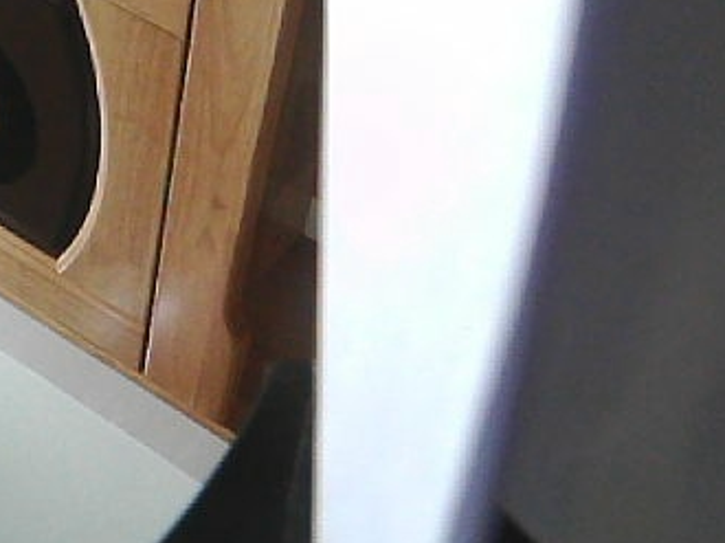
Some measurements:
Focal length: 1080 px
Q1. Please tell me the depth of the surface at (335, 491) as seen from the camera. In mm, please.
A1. 96 mm

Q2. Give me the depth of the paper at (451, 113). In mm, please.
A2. 60 mm

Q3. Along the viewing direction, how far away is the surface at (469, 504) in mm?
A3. 89 mm

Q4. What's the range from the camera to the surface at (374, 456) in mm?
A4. 92 mm

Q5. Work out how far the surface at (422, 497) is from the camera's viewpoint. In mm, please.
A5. 89 mm

